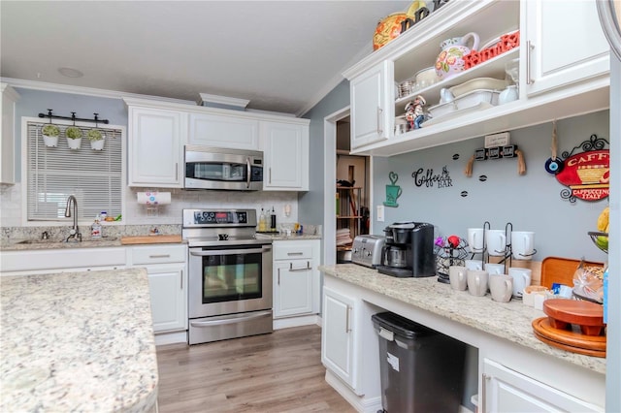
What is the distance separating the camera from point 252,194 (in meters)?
4.05

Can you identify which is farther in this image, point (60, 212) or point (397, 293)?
point (60, 212)

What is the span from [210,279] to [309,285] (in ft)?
3.45

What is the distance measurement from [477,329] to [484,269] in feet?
1.69

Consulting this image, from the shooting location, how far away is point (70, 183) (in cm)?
341

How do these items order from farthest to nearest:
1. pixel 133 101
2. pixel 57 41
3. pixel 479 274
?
pixel 133 101 → pixel 57 41 → pixel 479 274

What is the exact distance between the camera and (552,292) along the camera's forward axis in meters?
1.39

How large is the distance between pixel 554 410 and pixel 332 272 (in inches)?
53.1

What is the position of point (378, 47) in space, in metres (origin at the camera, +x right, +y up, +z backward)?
(0.43, 1.00, -2.11)

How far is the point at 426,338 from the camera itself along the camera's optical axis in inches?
67.0

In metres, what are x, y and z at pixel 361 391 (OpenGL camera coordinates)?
(0.30, -1.09, -1.99)

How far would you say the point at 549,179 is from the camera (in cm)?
154

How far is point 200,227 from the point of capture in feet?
12.1

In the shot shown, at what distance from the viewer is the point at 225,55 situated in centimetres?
282

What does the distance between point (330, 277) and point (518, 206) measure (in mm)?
1208

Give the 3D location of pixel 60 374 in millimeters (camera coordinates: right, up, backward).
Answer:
(-483, -325, -648)

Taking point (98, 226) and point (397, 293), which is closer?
point (397, 293)

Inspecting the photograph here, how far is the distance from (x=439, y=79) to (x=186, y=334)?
297 cm

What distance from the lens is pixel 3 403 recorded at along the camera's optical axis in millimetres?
552

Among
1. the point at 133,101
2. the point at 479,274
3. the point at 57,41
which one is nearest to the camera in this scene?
the point at 479,274

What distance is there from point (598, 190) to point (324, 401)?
1.89 m

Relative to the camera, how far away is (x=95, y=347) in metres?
0.78

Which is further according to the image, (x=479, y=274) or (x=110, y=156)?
(x=110, y=156)
